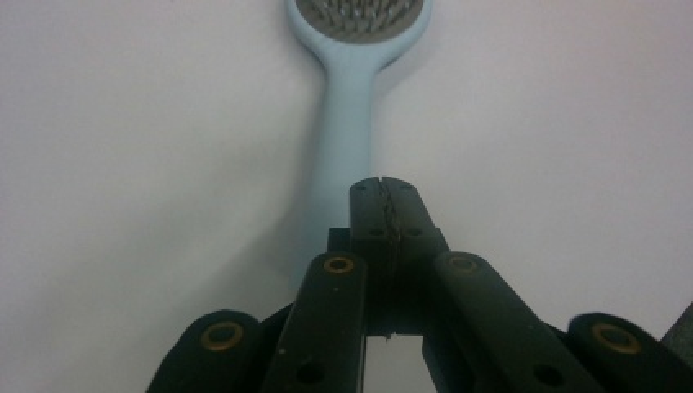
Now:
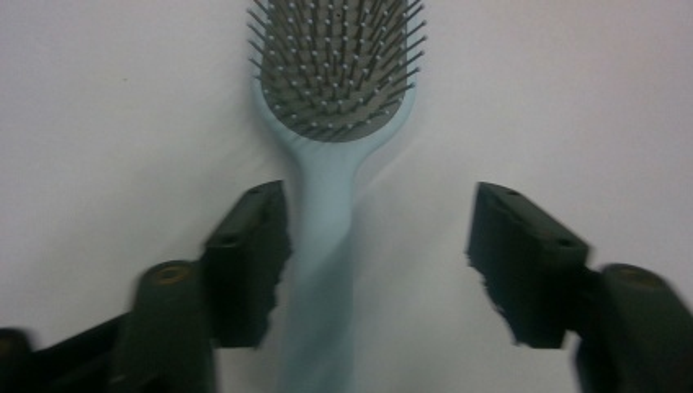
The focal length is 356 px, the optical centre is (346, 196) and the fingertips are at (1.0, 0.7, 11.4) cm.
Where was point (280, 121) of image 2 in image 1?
[310, 25]
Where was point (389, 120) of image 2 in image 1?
[407, 27]
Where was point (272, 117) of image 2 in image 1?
[303, 21]
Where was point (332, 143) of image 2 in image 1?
[356, 44]
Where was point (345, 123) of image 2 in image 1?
[368, 26]
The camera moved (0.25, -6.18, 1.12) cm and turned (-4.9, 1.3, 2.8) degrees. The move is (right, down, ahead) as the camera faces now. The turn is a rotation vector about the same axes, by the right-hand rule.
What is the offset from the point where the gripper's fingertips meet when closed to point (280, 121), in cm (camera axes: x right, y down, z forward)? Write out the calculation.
In image 1: (310, 25)
Lens distortion: small
Corrected for the turn = (310, 25) rotated by (4.9, -1.3, -2.8) degrees = (290, -12)
Parallax in y = -12 - 121 = -133 px
Pixels from centre = -12 - 196 = -208 px
Depth = (focal length * move down - pixels from centre * move ahead) / parallax = (356 * (-6.18) - (-208) * 1.12) / (-133) = (-2200.08 - (-232.96)) / (-133) = -1967.12 / (-133) = 14.8 cm
Right of the camera = (x - centre x) * depth / focal length = (280 - 346) * 14.8 / 356 = -2.7 cm
Down from the camera = (y - centre y) * depth / focal length = (121 - 196) * 14.8 / 356 = -3.1 cm
From the fingertips = (right, down, depth) - fingertips = (-2.7, -3.1, 14.8) - (1.0, 0.7, 11.4) = (-3.7, -3.8, 3.4) cm
Between the fingers? no
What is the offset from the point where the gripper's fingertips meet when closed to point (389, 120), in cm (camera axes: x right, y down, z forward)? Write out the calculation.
In image 1: (407, 27)
Lens distortion: small
Corrected for the turn = (407, 27) rotated by (4.9, -1.3, -2.8) degrees = (392, -14)
Parallax in y = -14 - 120 = -134 px
Pixels from centre = -14 - 196 = -210 px
Depth = (focal length * move down - pixels from centre * move ahead) / parallax = (356 * (-6.18) - (-210) * 1.12) / (-134) = (-2200.08 - (-235.2)) / (-134) = -1964.88 / (-134) = 14.7 cm
Right of the camera = (x - centre x) * depth / focal length = (389 - 346) * 14.7 / 356 = 1.8 cm
Down from the camera = (y - centre y) * depth / focal length = (120 - 196) * 14.7 / 356 = -3.1 cm
From the fingertips = (right, down, depth) - fingertips = (1.8, -3.1, 14.7) - (1.0, 0.7, 11.4) = (0.8, -3.8, 3.3) cm
Between the fingers? no
